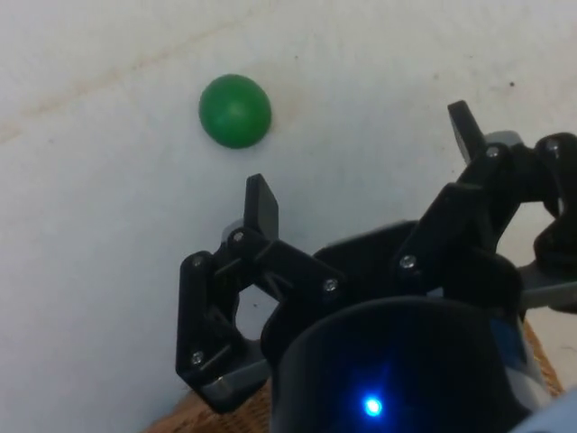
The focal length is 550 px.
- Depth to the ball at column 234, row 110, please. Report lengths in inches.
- About 12.4 in
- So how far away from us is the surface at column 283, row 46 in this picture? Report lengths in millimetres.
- About 336 mm
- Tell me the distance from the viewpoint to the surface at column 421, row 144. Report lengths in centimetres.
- About 35.7 cm
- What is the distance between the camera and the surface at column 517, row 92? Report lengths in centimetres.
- About 34.1 cm
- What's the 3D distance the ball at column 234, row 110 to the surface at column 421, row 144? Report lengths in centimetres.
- About 12.6 cm
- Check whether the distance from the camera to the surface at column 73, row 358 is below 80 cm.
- Yes
